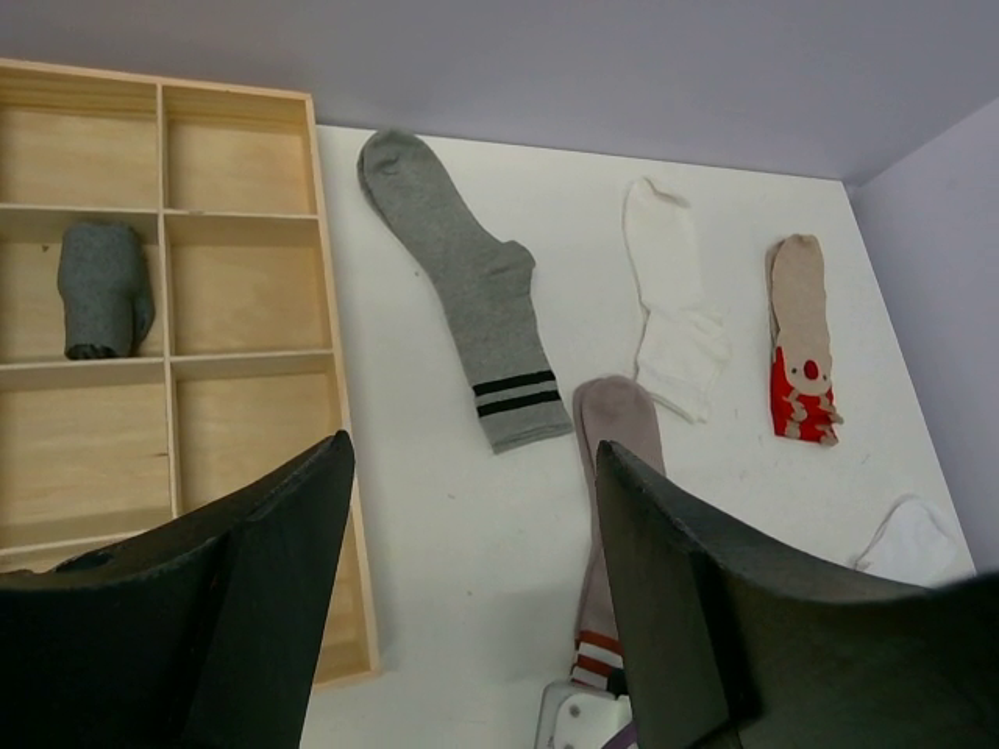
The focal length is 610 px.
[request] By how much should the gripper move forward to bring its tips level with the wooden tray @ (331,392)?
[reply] about 202 mm
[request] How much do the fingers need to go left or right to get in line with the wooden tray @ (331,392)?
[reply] left: 122 mm
